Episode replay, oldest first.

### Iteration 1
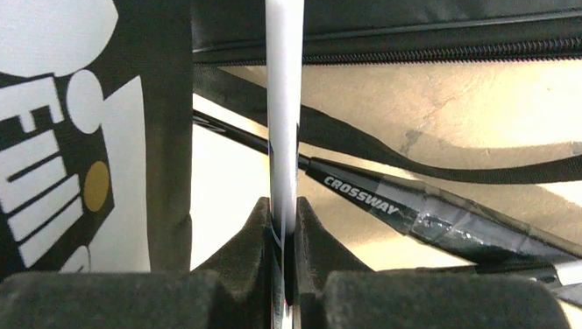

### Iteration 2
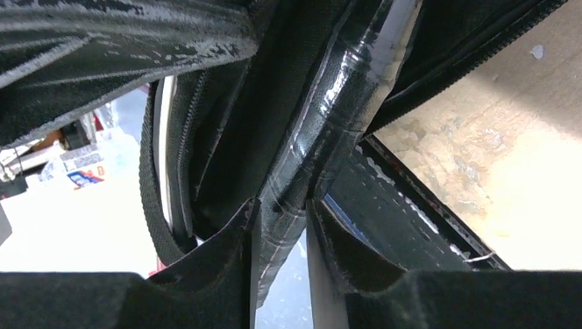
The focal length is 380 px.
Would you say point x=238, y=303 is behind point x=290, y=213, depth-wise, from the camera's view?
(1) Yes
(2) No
(2) No
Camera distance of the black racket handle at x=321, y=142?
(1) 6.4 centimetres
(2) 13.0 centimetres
(2) 13.0 centimetres
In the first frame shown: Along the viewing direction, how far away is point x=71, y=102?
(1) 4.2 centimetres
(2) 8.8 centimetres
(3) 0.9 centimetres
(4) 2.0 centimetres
(2) 8.8 centimetres
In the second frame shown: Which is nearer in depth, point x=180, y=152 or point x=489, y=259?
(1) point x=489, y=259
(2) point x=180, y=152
(2) point x=180, y=152
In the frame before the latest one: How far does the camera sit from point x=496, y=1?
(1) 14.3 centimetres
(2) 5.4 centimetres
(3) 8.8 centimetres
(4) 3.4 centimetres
(1) 14.3 centimetres
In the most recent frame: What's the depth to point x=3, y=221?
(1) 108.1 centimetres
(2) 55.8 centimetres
(1) 108.1 centimetres
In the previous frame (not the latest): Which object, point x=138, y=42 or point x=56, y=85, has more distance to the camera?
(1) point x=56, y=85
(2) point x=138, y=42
(2) point x=138, y=42
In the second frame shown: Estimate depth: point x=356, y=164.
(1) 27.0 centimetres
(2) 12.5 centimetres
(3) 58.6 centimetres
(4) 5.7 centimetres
(1) 27.0 centimetres
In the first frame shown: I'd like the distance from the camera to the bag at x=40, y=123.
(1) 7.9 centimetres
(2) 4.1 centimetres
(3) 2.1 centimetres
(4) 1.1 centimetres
(1) 7.9 centimetres
